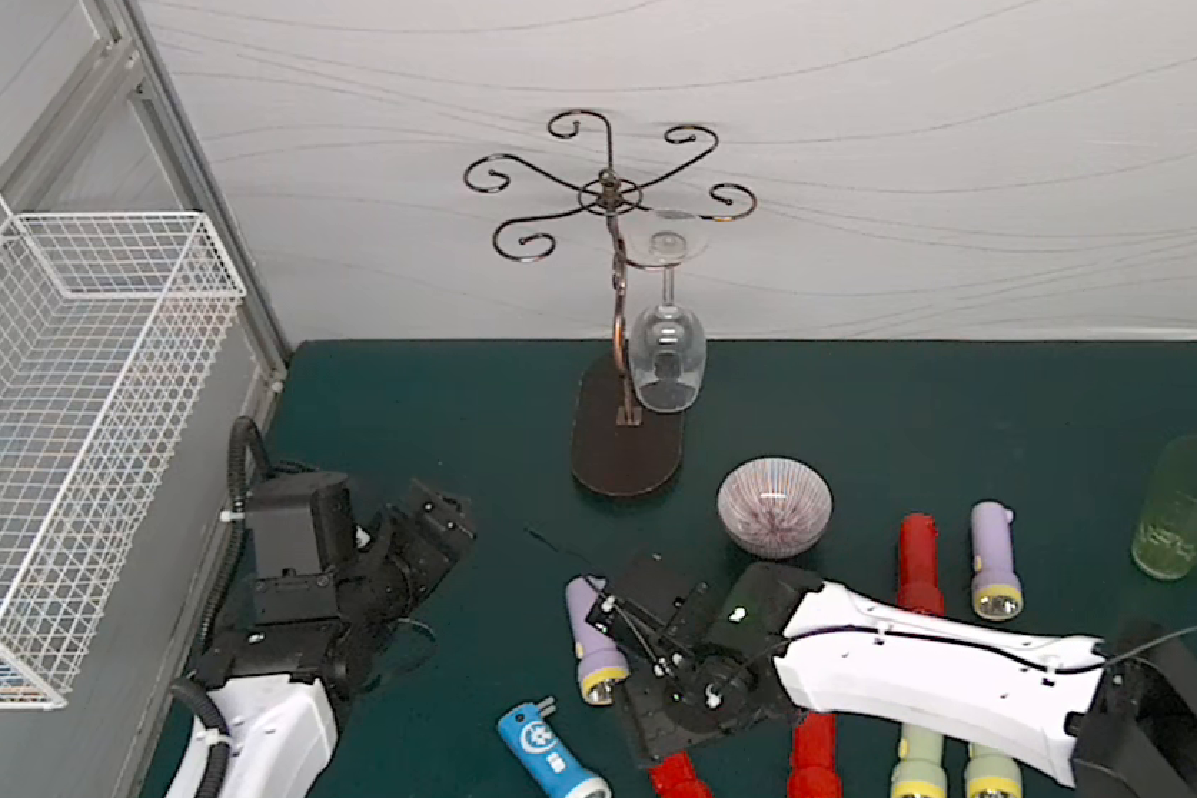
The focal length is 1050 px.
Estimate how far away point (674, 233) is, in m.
0.857
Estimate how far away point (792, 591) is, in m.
0.636
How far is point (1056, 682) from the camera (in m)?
0.526
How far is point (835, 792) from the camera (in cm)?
86.9
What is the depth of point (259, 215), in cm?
112.1
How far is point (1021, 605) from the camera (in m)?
0.992
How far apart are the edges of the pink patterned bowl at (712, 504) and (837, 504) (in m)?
0.124
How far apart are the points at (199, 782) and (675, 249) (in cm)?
51.3
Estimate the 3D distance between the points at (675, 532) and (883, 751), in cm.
32.2
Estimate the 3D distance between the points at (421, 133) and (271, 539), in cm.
55.3
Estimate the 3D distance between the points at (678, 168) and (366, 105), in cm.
32.4
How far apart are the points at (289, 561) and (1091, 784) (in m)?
0.471
